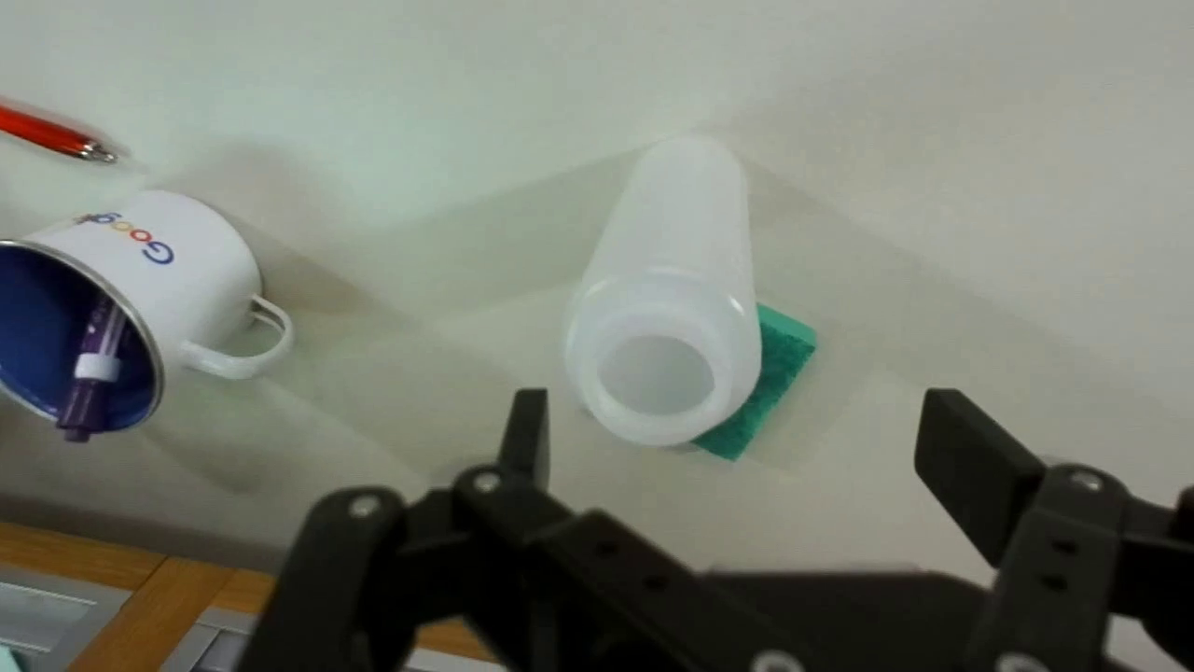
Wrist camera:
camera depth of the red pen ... 13.3in
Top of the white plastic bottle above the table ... 6.3in
